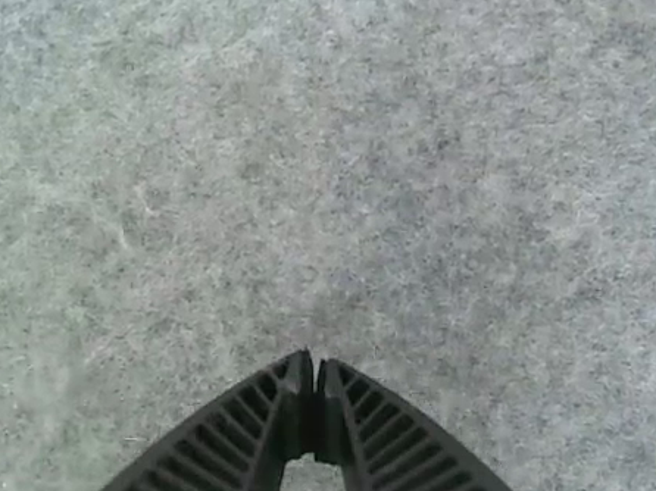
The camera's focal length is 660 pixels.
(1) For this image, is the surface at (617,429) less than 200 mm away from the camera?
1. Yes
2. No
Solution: 1
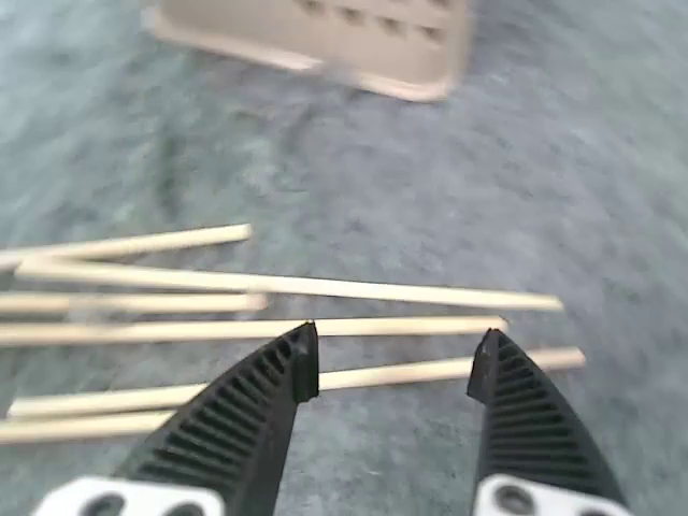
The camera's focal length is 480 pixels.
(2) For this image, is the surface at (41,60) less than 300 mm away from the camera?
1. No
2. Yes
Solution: 2
